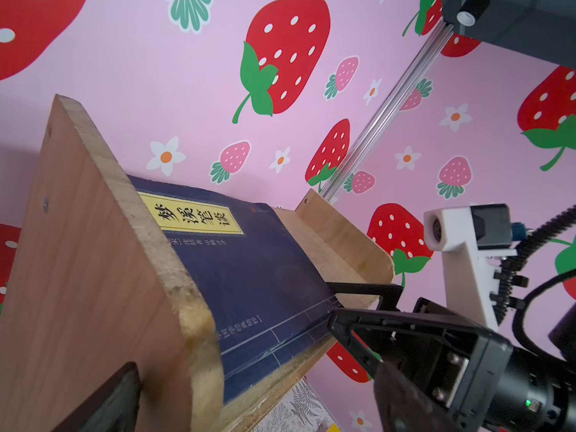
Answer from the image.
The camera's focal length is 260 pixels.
Operator: With zero at the image's left edge, would a horizontal ruler reading at the yellow label at (181, 215) exceed one at the navy book at (271, 300)?
Robot: no
Operator: Spin the picture a full turn in its own plane. Which side of the yellow label at (181, 215) is the navy book at (271, 300) on then, right or left?
Robot: right
